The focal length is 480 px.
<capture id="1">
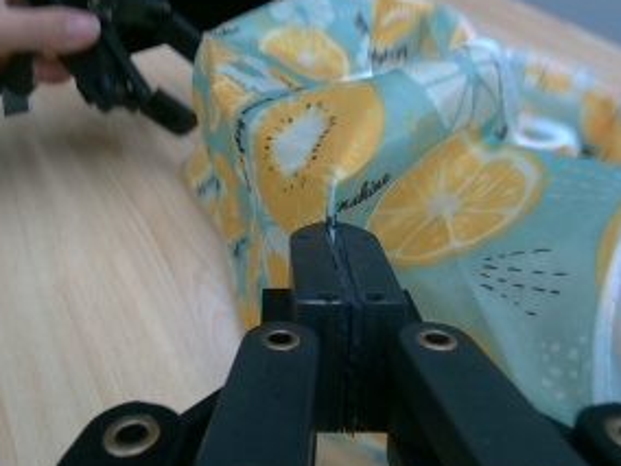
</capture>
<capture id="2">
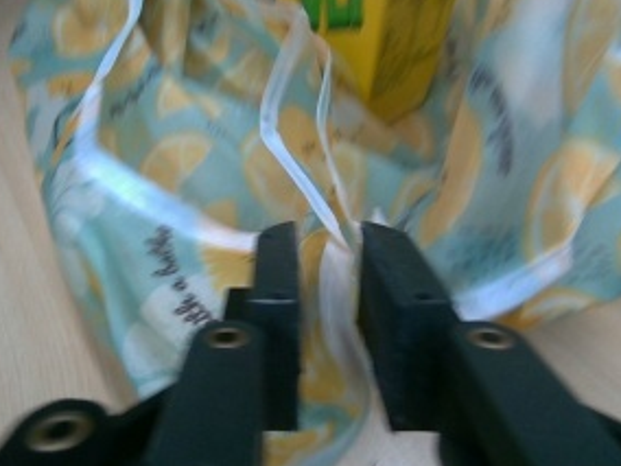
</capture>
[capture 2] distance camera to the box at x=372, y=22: 172 mm
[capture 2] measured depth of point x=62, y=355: 156 mm
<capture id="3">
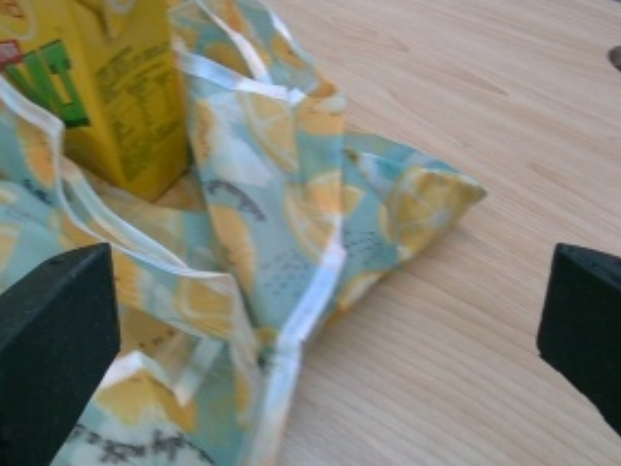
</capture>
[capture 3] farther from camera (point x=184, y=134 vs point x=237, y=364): Point x=184, y=134
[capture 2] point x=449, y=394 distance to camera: 73 mm
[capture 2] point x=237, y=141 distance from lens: 156 mm
